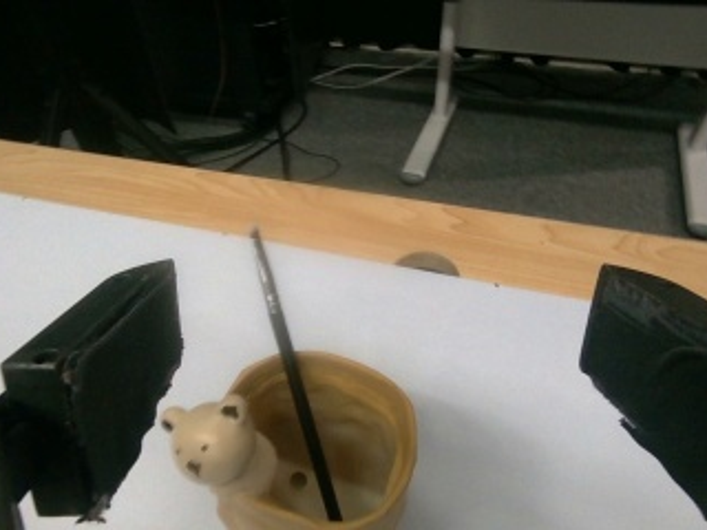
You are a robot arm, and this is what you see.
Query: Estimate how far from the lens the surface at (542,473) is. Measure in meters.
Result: approx. 0.238 meters
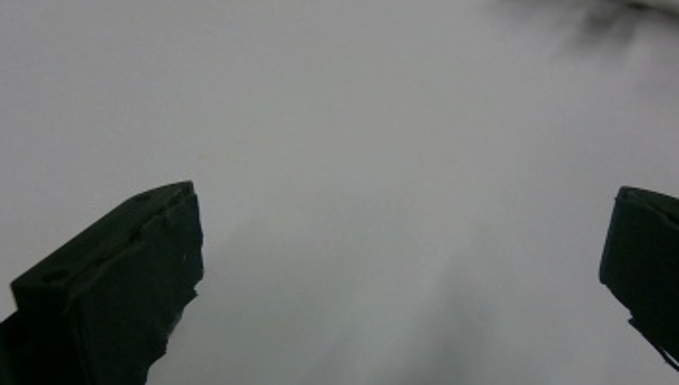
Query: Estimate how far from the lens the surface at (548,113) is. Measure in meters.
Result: approx. 0.249 meters
